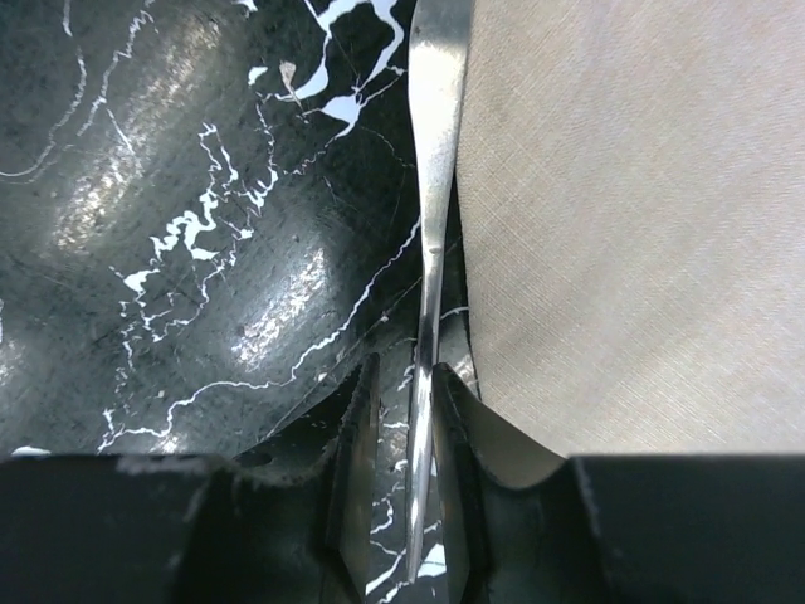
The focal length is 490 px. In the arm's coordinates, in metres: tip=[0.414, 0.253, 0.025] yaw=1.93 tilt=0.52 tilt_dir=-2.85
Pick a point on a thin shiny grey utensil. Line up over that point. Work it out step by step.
Thin shiny grey utensil: pixel (440, 25)
Going straight down, the gripper lands at: (400, 352)
Offset right in the picture ≈ 0.011 m
Offset up in the picture ≈ 0.094 m
Picture right, in the arm's axes = (cos(yaw), sin(yaw)) = (cos(1.93), sin(1.93)) = (-0.352, 0.936)
Picture up, in the arm's axes = (-sin(yaw), cos(yaw)) = (-0.936, -0.352)
Move = offset right · picture right + offset up · picture up = 0.011 · (-0.352, 0.936) + 0.094 · (-0.936, -0.352) = (-0.092, -0.023) m
Target = tip + move = (0.414, 0.253) + (-0.092, -0.023) = (0.322, 0.230) m
Distance to move = √((-0.092)² + (-0.023)²) = 0.095 m
Lined up before the move (within 0.02 m)? 0.095 ≥ 0.02, so no
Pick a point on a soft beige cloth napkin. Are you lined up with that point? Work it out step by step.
Soft beige cloth napkin: pixel (633, 151)
Going straight down, the gripper lands at: (400, 352)
Offset right in the picture ≈ 0.064 m
Offset up in the picture ≈ 0.063 m
Picture right, in the arm's axes = (cos(yaw), sin(yaw)) = (cos(1.93), sin(1.93)) = (-0.352, 0.936)
Picture up, in the arm's axes = (-sin(yaw), cos(yaw)) = (-0.936, -0.352)
Move = offset right · picture right + offset up · picture up = 0.064 · (-0.352, 0.936) + 0.063 · (-0.936, -0.352) = (-0.081, 0.038) m
Target = tip + move = (0.414, 0.253) + (-0.081, 0.038) = (0.333, 0.291) m
Distance to move = √((-0.081)² + 0.038²) = 0.089 m
Lined up (within 0.02 m)? 0.089 ≥ 0.02, so no
